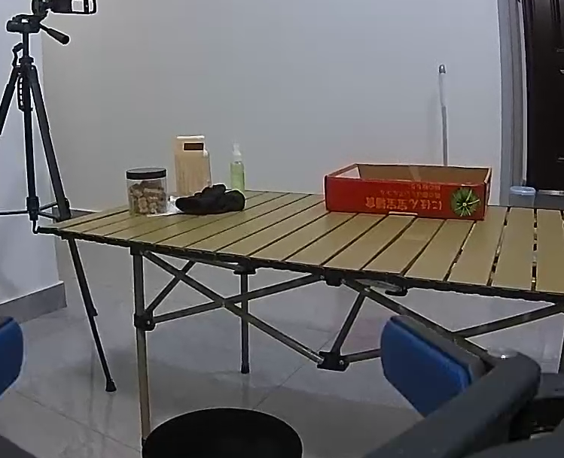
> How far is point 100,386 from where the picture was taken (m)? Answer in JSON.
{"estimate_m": 1.41}
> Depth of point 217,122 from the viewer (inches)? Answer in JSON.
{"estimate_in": 107}
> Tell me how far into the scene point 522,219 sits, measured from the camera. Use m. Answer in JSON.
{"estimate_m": 1.04}
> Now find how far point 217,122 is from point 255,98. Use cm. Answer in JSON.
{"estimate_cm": 25}
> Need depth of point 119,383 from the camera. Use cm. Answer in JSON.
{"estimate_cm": 143}
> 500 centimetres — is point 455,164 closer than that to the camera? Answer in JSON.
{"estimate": true}
